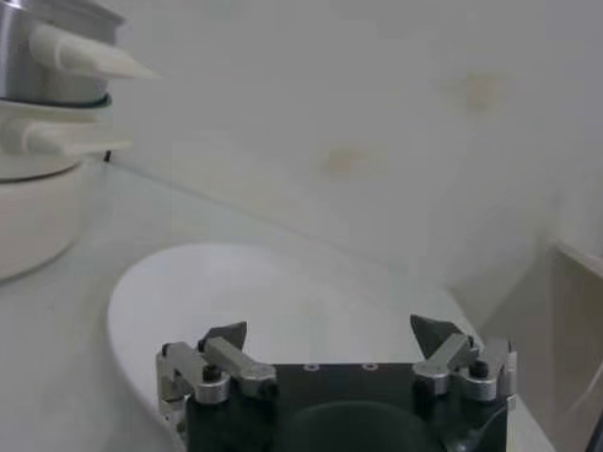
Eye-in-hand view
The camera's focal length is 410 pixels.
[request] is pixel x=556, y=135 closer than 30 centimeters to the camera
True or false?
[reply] False
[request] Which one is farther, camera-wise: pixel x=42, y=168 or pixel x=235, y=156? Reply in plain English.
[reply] Of the two, pixel x=42, y=168 and pixel x=235, y=156, the farther is pixel x=235, y=156.
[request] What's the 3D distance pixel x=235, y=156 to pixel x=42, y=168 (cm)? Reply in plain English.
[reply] Measured point to point, pixel x=235, y=156 and pixel x=42, y=168 are 37.4 centimeters apart.
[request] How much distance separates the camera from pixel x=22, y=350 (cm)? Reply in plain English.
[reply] From where the picture was taken, pixel x=22, y=350 is about 27.4 centimeters away.
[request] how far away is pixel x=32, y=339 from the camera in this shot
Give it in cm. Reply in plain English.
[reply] The distance from the camera to pixel x=32, y=339 is 28.6 centimeters.
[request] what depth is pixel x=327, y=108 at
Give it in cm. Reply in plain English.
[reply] From the viewpoint of this photo, pixel x=327, y=108 is 64.0 centimeters away.
